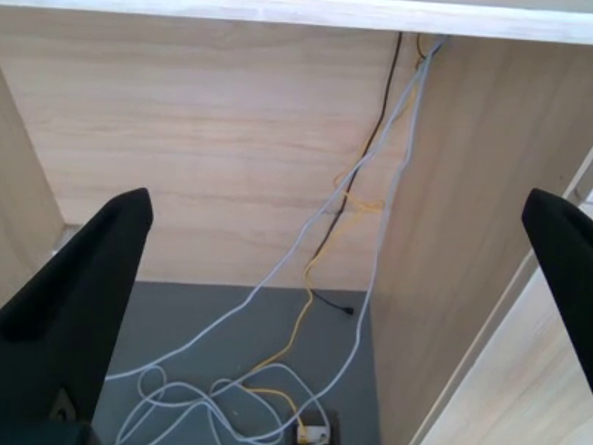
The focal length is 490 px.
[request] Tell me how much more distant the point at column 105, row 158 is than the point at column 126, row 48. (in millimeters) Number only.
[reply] 178
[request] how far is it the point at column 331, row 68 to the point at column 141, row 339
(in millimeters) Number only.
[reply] 784
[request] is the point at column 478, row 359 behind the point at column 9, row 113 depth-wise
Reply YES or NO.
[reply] NO
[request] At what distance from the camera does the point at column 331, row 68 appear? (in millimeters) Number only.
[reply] 856
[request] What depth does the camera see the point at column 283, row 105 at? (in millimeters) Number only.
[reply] 917
